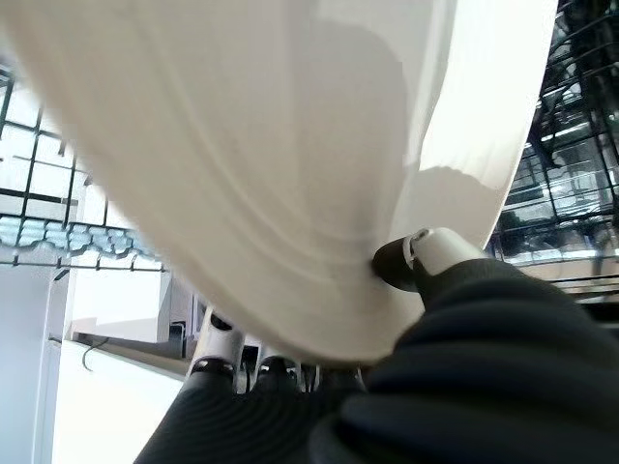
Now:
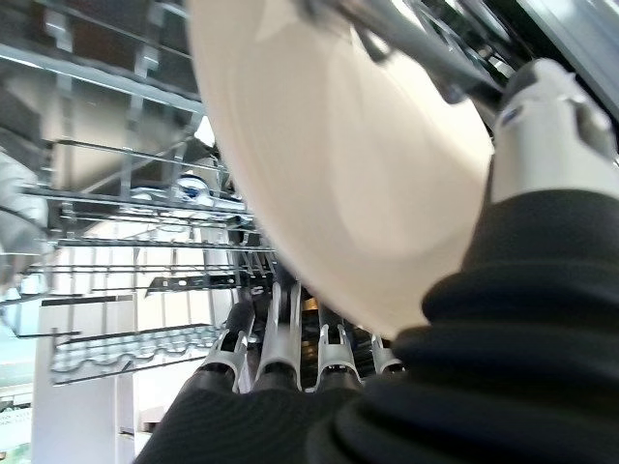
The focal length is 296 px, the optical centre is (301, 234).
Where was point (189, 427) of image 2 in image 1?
on the gripper
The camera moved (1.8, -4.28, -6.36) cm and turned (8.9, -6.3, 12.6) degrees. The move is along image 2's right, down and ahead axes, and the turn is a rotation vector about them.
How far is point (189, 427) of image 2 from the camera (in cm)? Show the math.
Same point in image 1: it moves with the camera, so can't triangulate
Depth by eye ≈ 6.0 cm
